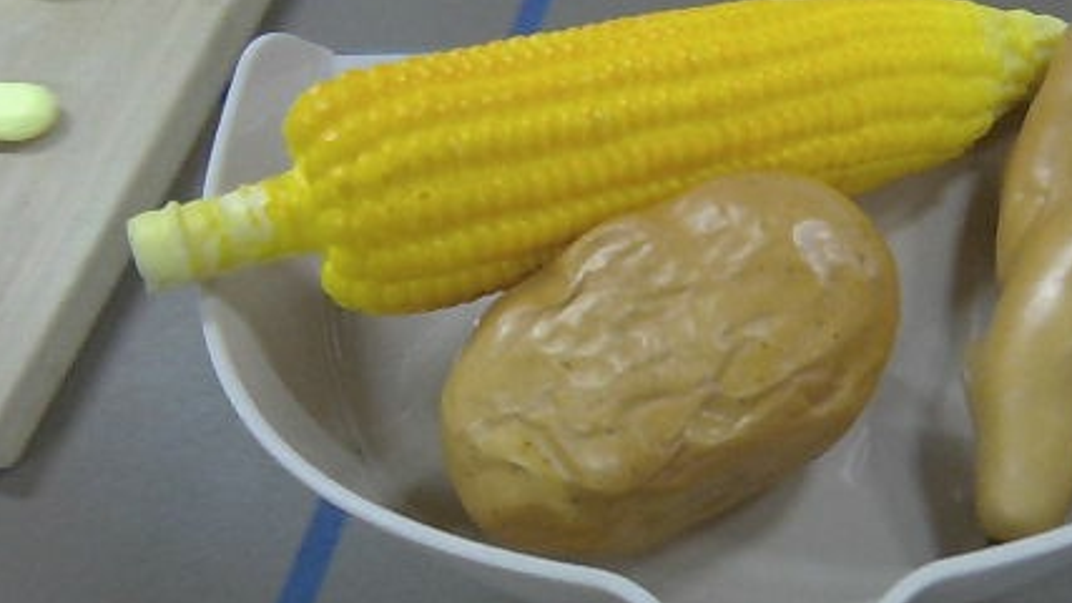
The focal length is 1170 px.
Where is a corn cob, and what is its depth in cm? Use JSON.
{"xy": [628, 126], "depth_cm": 20.1}
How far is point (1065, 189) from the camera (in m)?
0.22
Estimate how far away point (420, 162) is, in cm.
19.3
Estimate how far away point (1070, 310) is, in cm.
20.6
